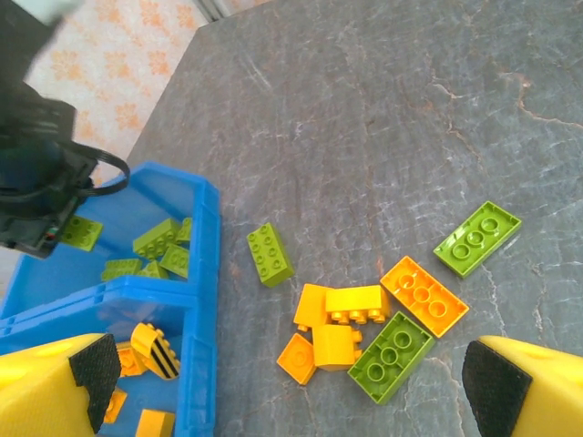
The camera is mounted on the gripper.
[request] From the image, estimate how long the flat orange plate at column 424, row 296 really is.
Options: 9.8 cm | 6.3 cm
[reply] 6.3 cm
[request] Looking at the flat orange plate at column 424, row 296, how wide is it?
Options: 4.9 cm | 3.3 cm | 2.2 cm
[reply] 3.3 cm
[request] The flat orange plate at column 424, row 296 or the striped brick at column 155, row 350, farther from camera?
Options: the flat orange plate | the striped brick
[reply] the striped brick
